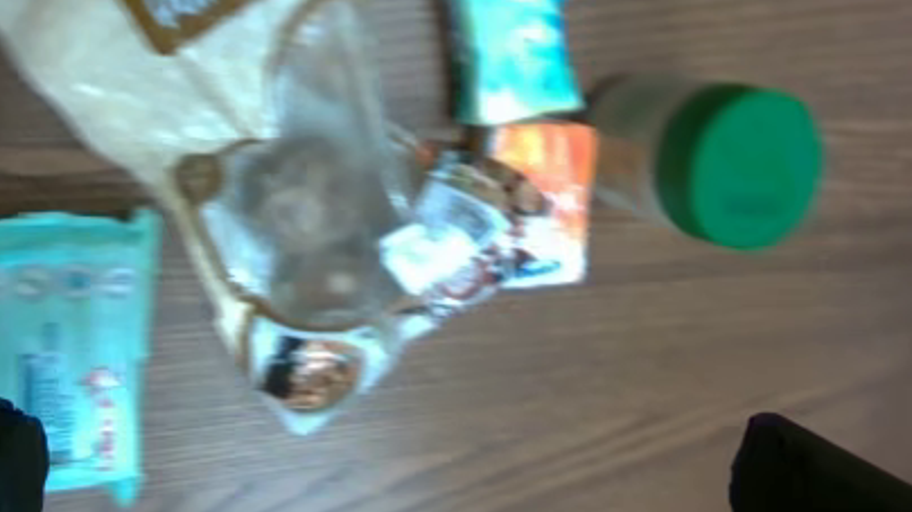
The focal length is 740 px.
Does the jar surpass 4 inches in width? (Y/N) N
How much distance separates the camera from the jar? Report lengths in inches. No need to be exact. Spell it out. Eleven inches
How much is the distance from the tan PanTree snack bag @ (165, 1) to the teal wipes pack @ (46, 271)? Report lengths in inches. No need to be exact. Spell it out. Four inches
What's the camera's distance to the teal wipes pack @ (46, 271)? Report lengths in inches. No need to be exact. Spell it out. Eleven inches
